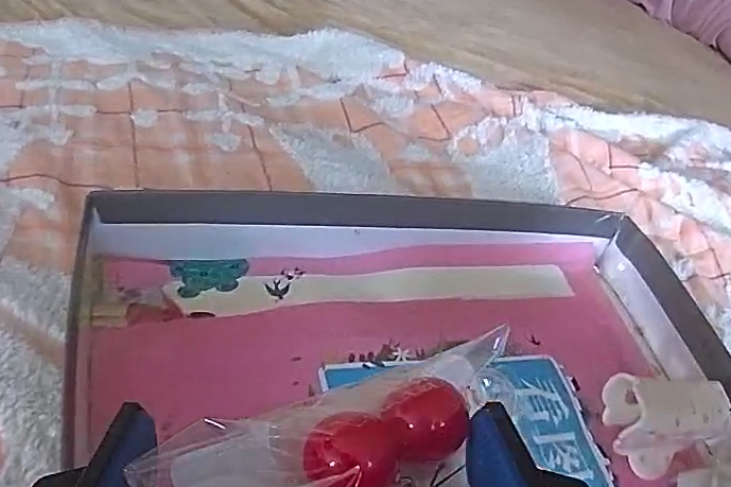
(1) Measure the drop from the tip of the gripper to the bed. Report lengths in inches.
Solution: 4.0
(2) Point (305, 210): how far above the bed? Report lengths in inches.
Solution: 1.2
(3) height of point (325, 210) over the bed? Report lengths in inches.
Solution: 1.2
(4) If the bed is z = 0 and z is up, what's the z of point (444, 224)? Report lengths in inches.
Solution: 1.0
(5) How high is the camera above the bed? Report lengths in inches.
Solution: 8.3
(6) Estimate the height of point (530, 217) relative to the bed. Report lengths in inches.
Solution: 1.3
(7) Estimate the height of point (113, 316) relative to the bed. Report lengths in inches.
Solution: 0.0
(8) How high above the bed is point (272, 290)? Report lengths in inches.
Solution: 0.0
